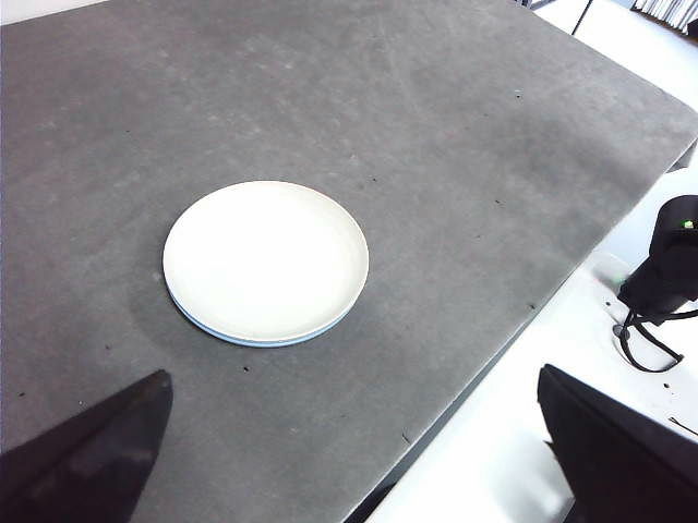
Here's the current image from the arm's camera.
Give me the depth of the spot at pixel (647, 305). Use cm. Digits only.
53.5
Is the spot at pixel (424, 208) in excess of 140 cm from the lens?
No
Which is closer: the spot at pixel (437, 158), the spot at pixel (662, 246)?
spot at pixel (662, 246)
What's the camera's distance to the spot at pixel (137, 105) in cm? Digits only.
64.5
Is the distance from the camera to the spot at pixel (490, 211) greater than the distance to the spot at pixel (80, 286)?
Yes
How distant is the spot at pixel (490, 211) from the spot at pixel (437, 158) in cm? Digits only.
10.8
